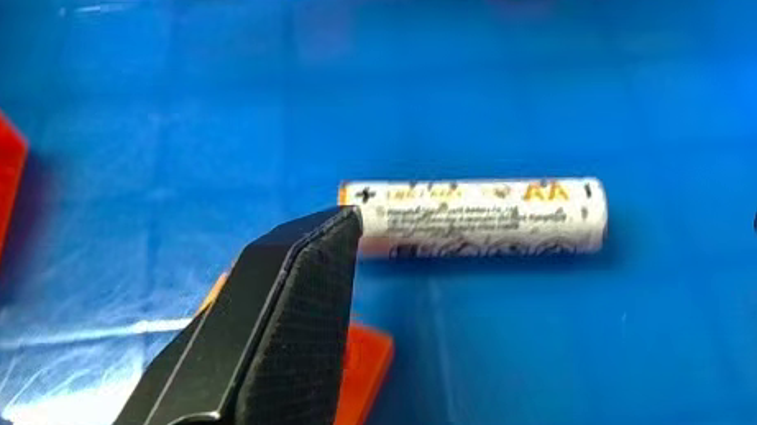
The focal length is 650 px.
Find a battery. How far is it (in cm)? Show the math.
Pixel: (414, 217)
Opposite edges: (473, 181), (474, 255)
Size in pixels = √((474 - 473)² + (255 - 181)²) = 74 px
Real size ≈ 1.3 cm
Depth = focal length × real size / size in pixels = 650 × 1.3 / 74 = 11.4 cm
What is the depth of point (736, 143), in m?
0.15
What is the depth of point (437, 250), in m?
0.12
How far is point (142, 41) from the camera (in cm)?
14.7
